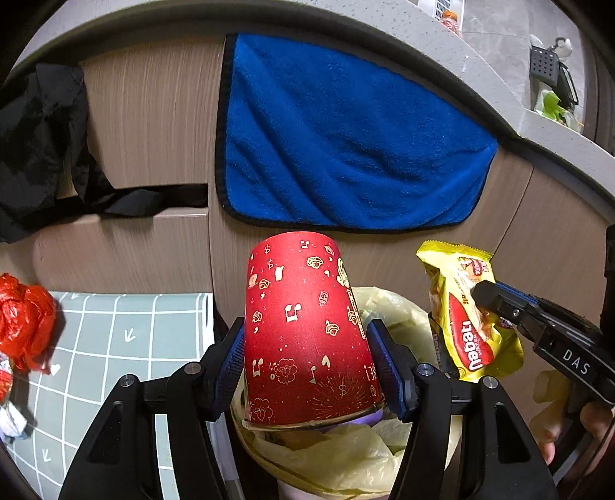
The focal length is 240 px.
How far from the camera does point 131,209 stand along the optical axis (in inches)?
6.44

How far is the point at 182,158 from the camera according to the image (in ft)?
0.532

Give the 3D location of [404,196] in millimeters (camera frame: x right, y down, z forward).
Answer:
(108, -71, 245)

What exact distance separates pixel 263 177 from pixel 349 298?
0.130 m

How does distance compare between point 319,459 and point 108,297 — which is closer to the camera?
point 319,459

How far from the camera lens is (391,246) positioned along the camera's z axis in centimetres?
30.2

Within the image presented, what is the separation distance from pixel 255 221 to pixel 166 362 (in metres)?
0.155

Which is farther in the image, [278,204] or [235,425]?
[278,204]

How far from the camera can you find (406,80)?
0.161 meters

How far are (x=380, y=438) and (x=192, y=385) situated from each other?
0.149 metres

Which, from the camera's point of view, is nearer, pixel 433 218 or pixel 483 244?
pixel 433 218

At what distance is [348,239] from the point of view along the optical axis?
271 mm

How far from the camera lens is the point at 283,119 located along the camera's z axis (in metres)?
0.158

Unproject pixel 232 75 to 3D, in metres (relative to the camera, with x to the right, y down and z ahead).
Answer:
(-0.055, -0.132, 0.125)

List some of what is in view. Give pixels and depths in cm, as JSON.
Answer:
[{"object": "gridded mat", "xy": [114, 346], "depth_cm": 16.0}, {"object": "lined bin", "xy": [337, 454], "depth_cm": 12.7}]

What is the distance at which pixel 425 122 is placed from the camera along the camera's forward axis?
192 millimetres

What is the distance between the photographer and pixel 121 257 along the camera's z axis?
0.190 metres

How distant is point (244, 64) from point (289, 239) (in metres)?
0.135
